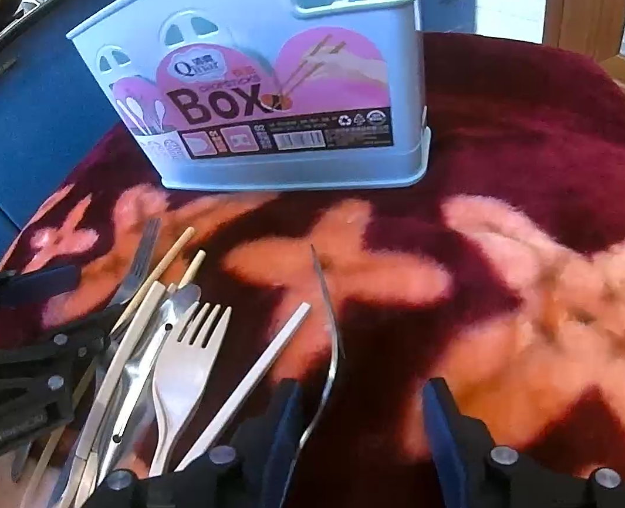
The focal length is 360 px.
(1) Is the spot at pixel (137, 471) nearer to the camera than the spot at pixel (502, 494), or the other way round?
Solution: Measured from the camera, the closer of the spot at pixel (502, 494) and the spot at pixel (137, 471) is the spot at pixel (502, 494).
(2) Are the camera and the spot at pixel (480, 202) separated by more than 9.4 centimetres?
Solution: Yes.
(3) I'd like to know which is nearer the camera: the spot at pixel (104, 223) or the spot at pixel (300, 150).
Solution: From the camera's viewpoint, the closer of the spot at pixel (104, 223) and the spot at pixel (300, 150) is the spot at pixel (300, 150).
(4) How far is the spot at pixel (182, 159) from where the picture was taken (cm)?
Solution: The spot at pixel (182, 159) appears at a camera distance of 22.1 centimetres.
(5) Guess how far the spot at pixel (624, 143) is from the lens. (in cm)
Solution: The depth of the spot at pixel (624, 143) is 18.1 centimetres.
